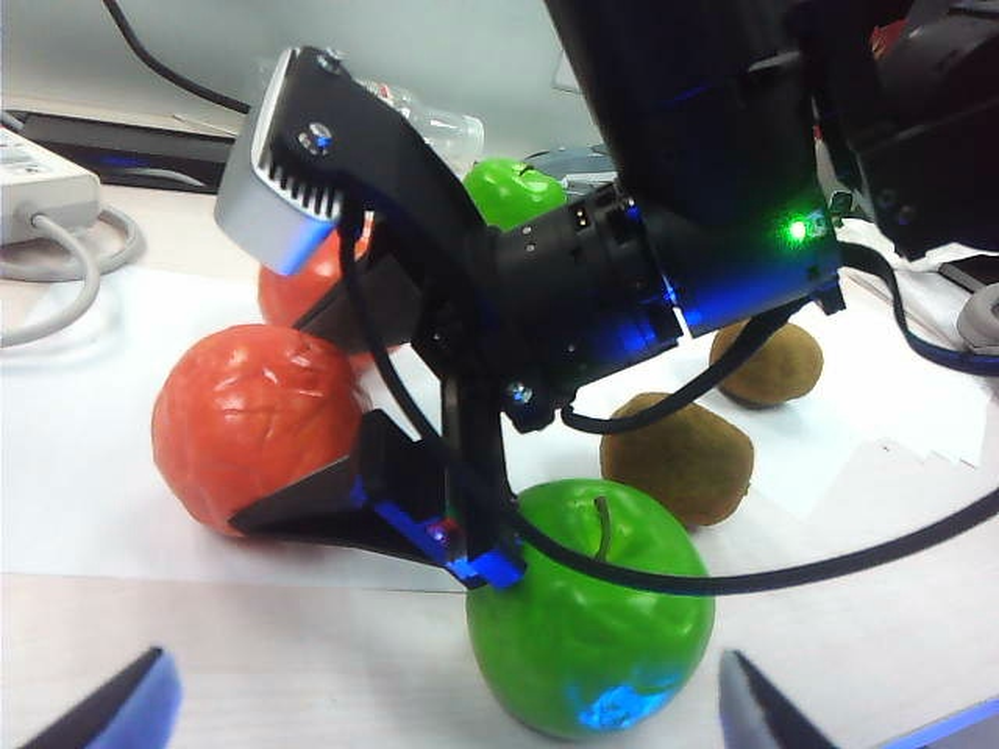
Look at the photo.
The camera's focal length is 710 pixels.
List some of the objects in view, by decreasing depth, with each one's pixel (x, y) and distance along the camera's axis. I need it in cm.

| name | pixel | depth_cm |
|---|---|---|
| clear plastic bottle | [458, 139] | 65.4 |
| brown kiwi | [790, 364] | 43.2 |
| white power strip | [33, 178] | 35.4 |
| brown kiwi | [696, 464] | 31.3 |
| green apple | [570, 654] | 20.2 |

